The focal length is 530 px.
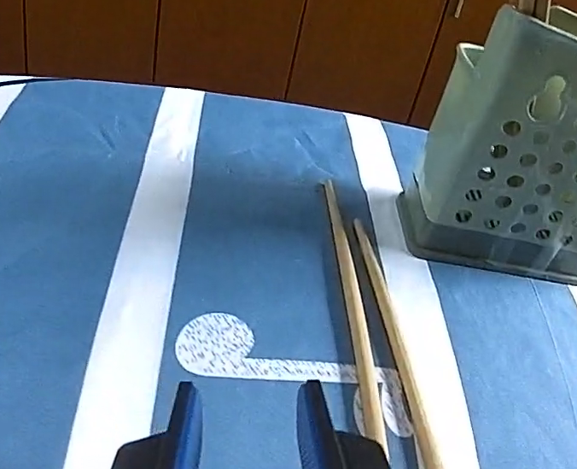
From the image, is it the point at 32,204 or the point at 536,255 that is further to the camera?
the point at 536,255

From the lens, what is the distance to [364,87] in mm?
1492

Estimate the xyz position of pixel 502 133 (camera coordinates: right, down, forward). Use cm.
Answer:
(10.2, -4.9, 23.4)

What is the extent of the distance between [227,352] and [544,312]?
0.19 m

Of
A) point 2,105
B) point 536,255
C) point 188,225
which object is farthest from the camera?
point 2,105

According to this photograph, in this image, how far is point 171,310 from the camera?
0.734ft

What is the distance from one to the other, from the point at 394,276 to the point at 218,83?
4.245 ft

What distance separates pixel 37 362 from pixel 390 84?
1.45 metres

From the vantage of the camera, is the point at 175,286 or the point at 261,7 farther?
the point at 261,7

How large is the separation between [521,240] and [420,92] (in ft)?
4.34

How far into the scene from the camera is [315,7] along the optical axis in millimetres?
1318

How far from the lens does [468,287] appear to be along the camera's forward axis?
279 mm

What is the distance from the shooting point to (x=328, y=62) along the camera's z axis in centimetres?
143.0

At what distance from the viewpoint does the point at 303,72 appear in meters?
1.45

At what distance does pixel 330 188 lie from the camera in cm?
31.2

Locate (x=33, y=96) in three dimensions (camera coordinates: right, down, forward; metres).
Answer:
(-0.179, -0.101, 0.333)

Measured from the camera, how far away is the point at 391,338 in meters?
0.23

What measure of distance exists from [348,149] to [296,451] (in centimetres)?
22.3

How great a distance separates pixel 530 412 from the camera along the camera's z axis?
0.22 meters

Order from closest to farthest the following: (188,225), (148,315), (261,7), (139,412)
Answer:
(139,412)
(148,315)
(188,225)
(261,7)

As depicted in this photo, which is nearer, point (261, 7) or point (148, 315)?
point (148, 315)

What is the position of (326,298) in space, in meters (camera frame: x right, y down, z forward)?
(0.018, 0.030, 0.249)

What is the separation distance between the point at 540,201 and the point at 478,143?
56 millimetres
